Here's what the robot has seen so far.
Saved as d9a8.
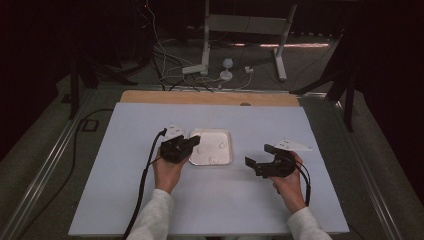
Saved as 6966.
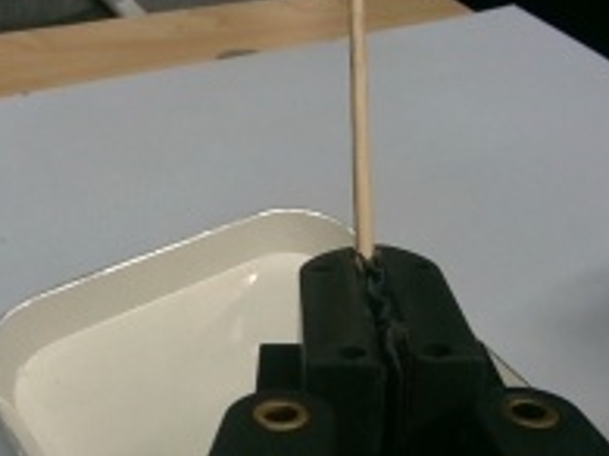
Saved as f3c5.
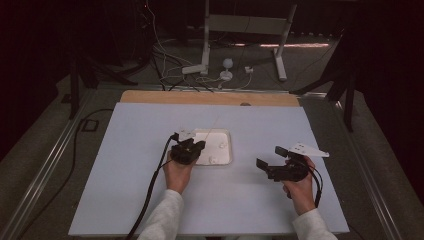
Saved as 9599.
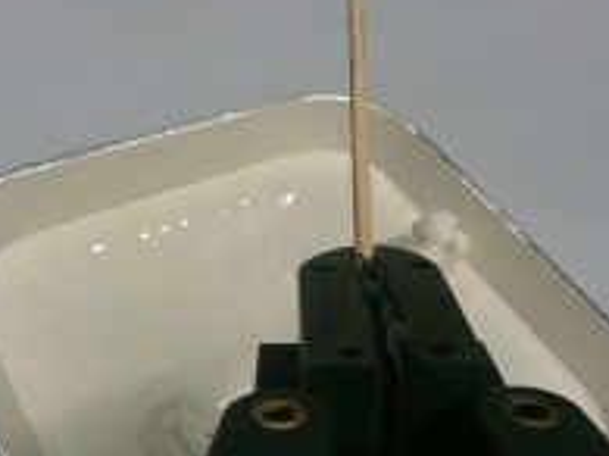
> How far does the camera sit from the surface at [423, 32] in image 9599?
308mm.
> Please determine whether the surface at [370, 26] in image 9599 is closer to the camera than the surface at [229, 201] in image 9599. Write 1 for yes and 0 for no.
0
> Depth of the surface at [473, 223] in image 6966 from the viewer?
330mm.
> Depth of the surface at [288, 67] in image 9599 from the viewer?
269mm.
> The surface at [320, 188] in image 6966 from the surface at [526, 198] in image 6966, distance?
111mm.
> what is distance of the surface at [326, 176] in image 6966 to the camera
334mm.
